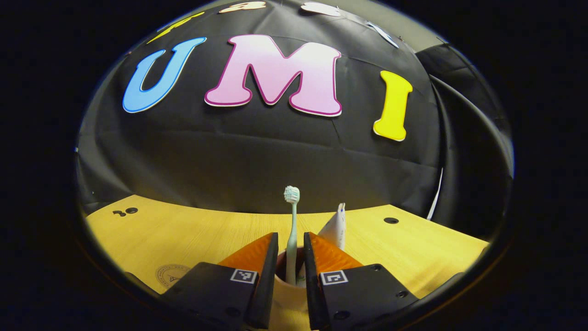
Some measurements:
distance from camera to the spot at (358, 168): 41.0 cm.
the spot at (416, 174) camera range: 47.4 cm.
range to the spot at (400, 211): 44.0 cm.
distance camera to the spot at (215, 135): 31.7 cm.
the spot at (365, 224) depth: 37.9 cm.
lens-to-spot at (221, 242) distance: 24.0 cm.
